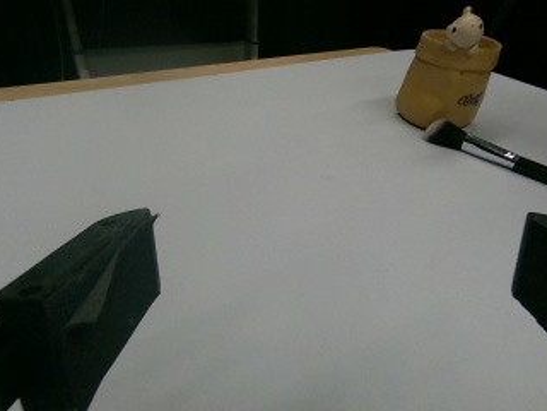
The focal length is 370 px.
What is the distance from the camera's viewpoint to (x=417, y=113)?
0.348 meters

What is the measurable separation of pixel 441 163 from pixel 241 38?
174.1 centimetres

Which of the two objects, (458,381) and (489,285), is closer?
(458,381)

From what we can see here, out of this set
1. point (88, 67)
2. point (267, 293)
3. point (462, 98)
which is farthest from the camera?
point (88, 67)

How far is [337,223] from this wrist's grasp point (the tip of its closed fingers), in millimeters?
126

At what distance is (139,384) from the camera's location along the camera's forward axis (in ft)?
0.491

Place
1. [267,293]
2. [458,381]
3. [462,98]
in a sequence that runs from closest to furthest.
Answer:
[458,381] → [267,293] → [462,98]

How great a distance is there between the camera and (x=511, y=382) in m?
0.154

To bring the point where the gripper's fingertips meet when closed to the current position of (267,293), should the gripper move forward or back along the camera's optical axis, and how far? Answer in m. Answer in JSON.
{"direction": "forward", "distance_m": 0.076}

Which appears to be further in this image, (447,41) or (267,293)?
(447,41)

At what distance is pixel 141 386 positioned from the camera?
149 millimetres

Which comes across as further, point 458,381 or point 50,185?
point 50,185

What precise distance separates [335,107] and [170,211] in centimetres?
23.3

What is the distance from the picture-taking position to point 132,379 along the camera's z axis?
15.1 cm

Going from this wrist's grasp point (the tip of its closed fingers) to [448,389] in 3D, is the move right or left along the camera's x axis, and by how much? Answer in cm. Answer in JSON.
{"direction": "right", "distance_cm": 5.7}

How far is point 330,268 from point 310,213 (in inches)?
1.94

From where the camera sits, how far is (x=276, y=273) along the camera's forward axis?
0.200m

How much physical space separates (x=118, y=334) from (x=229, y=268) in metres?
0.129

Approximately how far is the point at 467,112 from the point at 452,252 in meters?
0.188

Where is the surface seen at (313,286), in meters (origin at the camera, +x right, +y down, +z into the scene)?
(0.021, 0.042, 0.193)

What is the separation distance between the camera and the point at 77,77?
1.542m

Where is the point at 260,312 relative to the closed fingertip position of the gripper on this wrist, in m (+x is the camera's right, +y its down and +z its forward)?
(-0.023, 0.044, 0.067)

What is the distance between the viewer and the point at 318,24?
66.57 inches

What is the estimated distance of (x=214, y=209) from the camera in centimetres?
24.2

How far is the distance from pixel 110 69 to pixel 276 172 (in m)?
1.627

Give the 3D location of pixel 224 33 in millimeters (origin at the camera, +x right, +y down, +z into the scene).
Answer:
(-231, -823, 1791)

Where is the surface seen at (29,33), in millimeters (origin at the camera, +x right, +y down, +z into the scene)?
(-927, -657, 1474)
